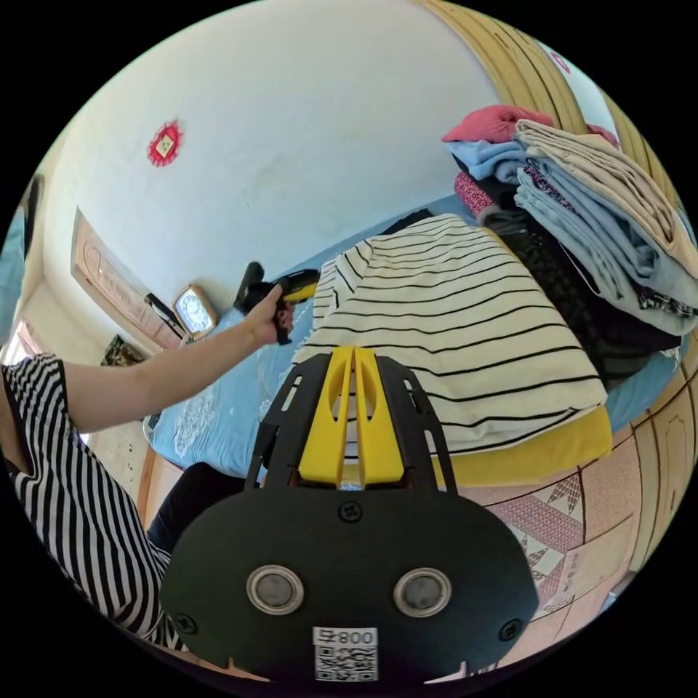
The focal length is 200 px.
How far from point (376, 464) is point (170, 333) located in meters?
2.468

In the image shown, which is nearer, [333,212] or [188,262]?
[333,212]

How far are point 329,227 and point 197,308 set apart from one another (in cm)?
109.9

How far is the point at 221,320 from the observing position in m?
1.251

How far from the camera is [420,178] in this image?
69.4 centimetres

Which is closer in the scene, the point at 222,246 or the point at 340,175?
the point at 340,175

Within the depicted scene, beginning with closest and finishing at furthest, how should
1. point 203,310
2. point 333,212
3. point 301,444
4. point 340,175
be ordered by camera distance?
point 301,444
point 340,175
point 333,212
point 203,310

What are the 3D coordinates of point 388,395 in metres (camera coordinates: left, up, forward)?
(-0.016, -0.018, 0.086)

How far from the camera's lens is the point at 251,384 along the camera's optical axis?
0.624 meters

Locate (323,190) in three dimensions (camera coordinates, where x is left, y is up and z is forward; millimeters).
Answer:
(129, 759, 768)

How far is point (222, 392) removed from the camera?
27.55 inches

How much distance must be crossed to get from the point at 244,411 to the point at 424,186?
118.0cm

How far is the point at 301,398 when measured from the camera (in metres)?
0.083

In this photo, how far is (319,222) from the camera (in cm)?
89.0

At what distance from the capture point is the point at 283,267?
1.081 metres

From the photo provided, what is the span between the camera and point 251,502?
0.043 m

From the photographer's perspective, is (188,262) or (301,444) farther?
(188,262)

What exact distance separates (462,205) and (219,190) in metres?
1.166

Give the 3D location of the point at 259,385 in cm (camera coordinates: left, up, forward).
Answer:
(28.9, -10.2, 59.9)

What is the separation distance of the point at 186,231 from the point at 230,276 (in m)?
0.420

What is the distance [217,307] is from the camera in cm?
128.9

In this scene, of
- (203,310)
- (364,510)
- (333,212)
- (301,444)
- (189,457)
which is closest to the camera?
(364,510)

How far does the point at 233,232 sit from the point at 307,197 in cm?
46.1
